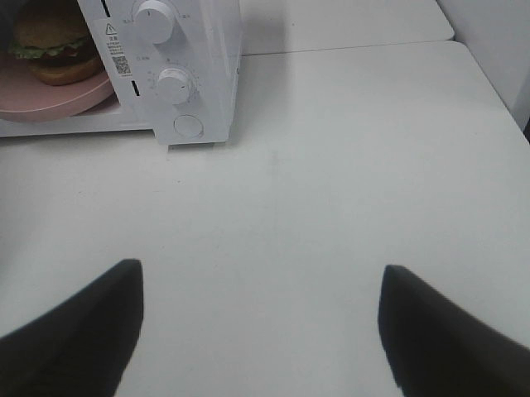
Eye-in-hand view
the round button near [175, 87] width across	1.5 inches.
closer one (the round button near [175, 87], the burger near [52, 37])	The round button.
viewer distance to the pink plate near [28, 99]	22.1 inches.
